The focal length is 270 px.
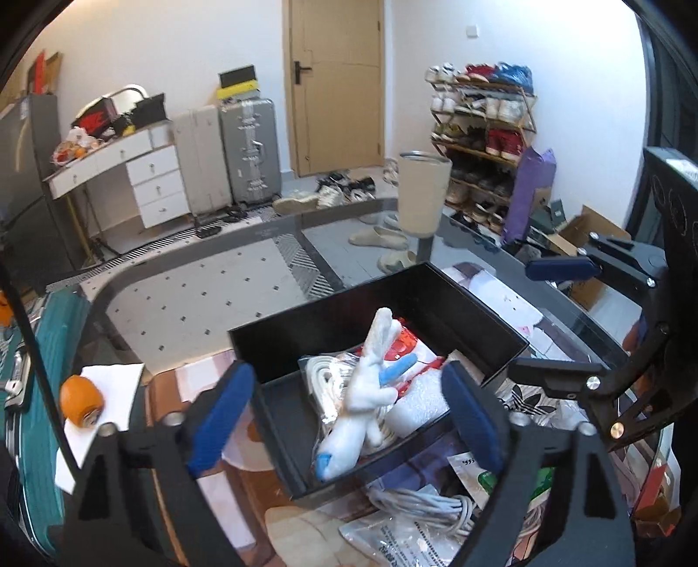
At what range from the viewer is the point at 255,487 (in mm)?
147

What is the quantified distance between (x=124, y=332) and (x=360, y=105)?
8.184ft

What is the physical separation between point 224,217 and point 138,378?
5.190 ft

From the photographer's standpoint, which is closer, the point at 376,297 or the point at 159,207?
the point at 376,297

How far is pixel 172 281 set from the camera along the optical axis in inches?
13.85

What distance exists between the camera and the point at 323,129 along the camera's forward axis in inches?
79.77

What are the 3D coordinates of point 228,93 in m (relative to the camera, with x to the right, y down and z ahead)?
(-0.756, -1.252, 1.238)

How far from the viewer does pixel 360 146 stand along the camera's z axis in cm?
227.7

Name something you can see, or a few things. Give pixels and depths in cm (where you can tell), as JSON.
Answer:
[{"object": "glass table", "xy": [196, 296]}, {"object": "white plush toy", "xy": [362, 401], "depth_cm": 14.7}, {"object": "black box", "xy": [475, 314], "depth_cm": 19.5}]

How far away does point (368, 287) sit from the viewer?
212 mm

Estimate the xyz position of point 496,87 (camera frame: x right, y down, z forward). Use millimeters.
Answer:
(808, -1101, 968)

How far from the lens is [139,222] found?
158.7cm

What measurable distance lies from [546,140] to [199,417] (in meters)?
1.73

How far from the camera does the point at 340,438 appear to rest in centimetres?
13.5

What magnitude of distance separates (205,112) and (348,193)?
1052 mm

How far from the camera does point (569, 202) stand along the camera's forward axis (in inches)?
40.71

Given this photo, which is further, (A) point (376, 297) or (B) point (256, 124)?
(B) point (256, 124)

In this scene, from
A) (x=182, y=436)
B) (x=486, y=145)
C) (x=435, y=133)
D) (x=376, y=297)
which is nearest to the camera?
(x=182, y=436)
